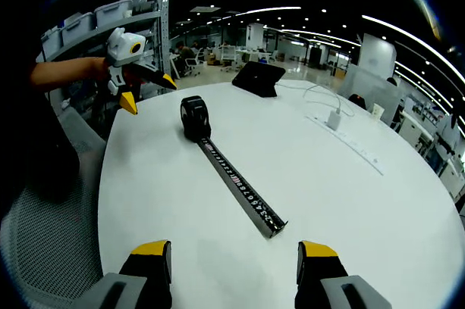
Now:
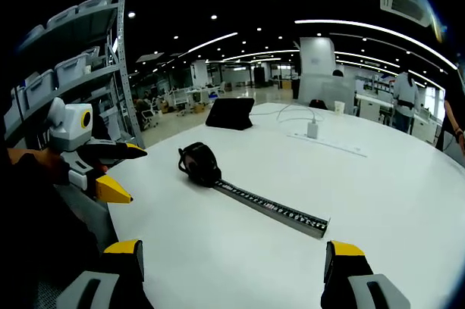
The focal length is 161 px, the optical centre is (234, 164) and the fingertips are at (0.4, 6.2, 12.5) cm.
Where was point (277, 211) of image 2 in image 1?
[239, 187]
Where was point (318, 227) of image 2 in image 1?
[271, 225]
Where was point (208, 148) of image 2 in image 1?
[204, 104]
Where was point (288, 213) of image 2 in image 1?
[249, 194]
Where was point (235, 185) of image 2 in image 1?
[217, 147]
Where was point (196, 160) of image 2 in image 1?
[187, 113]
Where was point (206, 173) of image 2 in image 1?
[194, 126]
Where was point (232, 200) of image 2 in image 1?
[207, 160]
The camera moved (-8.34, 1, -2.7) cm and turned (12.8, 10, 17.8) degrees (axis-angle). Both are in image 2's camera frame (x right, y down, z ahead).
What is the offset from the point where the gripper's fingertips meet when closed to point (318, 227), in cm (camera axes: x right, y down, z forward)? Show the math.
Match in image 1: (271, 225)
Lens distortion: too large to triangulate
Depth by eye: about 20.2 cm
Right of the camera: about 12.5 cm
Down from the camera: about 9.4 cm
Offset = (right, down, depth) - fingertips = (12.5, 9.4, 20.2) - (0.4, 6.2, 12.5) = (12.1, 3.2, 7.7) cm
Between the fingers? no
